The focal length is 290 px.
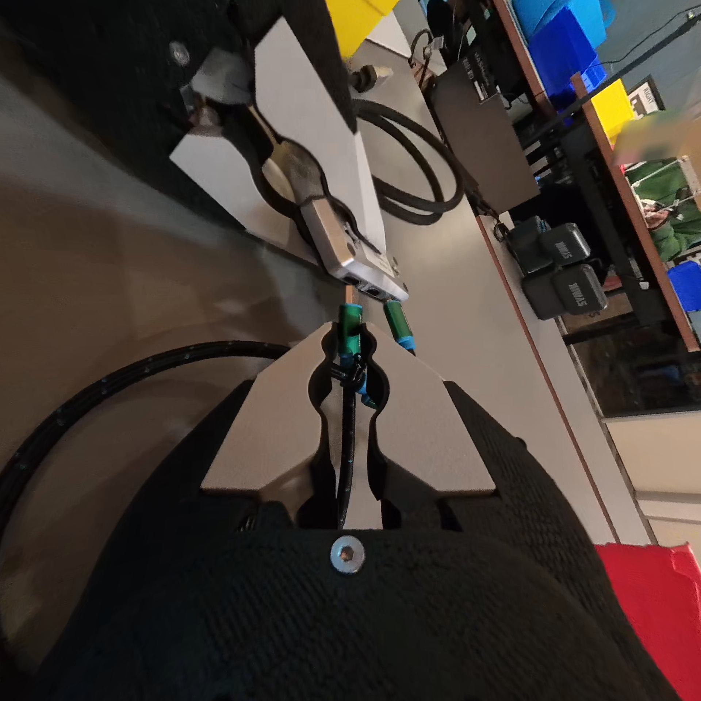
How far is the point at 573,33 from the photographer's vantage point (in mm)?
1206

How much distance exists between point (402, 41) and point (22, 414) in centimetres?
58.8

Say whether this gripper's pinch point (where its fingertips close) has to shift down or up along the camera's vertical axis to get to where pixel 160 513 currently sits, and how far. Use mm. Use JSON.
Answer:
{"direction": "down", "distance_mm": 47}

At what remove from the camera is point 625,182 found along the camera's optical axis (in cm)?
115.9

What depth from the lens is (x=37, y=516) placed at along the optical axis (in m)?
0.093

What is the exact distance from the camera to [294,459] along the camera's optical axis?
0.070 m

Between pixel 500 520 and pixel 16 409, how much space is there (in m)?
0.145

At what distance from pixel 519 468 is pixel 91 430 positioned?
13.8cm

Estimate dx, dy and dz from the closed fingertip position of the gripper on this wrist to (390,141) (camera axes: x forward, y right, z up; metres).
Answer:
(0.165, 0.044, 0.213)

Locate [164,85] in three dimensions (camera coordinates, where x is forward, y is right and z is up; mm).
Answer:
(104, -66, 93)

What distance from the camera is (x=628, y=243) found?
1282 mm

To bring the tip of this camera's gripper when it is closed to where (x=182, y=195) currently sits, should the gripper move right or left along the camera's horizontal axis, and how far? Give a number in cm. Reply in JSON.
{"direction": "left", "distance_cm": 7.6}

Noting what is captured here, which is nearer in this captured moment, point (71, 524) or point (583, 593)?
point (583, 593)

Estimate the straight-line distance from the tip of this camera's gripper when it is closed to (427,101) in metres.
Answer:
0.563

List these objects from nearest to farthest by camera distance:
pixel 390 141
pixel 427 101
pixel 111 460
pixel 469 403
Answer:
pixel 469 403 → pixel 111 460 → pixel 390 141 → pixel 427 101

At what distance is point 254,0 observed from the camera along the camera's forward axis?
0.303 feet

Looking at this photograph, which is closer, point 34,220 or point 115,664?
point 115,664

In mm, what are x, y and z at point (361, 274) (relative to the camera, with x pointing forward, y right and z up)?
(150, 5, 39)

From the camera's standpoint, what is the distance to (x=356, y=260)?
0.142 m

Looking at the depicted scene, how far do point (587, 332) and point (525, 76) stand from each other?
1302 millimetres

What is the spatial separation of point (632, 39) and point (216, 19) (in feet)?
13.788

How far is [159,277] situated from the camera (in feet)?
0.442

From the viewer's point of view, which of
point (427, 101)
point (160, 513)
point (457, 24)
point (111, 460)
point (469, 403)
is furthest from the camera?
point (457, 24)

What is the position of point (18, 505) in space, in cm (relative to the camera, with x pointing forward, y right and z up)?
(9.1, -10.3, -4.8)

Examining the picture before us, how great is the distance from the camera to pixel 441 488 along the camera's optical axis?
0.210ft

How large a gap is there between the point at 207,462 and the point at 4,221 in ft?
0.402

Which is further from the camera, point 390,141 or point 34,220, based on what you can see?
point 390,141
